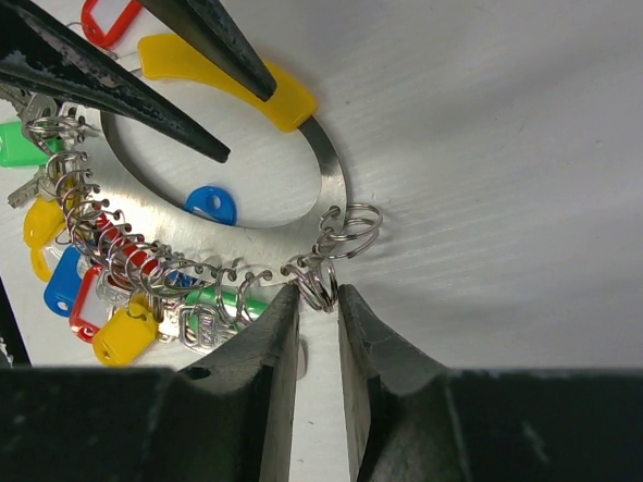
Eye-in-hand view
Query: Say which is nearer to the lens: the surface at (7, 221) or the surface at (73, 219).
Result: It's the surface at (73, 219).
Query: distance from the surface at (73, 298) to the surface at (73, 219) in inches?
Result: ~1.7 inches
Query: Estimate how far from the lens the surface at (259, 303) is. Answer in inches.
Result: Its depth is about 7.0 inches.
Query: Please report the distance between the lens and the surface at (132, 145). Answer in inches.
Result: Close to 7.5 inches.
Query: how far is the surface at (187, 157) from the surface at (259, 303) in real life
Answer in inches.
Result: It's about 2.7 inches.
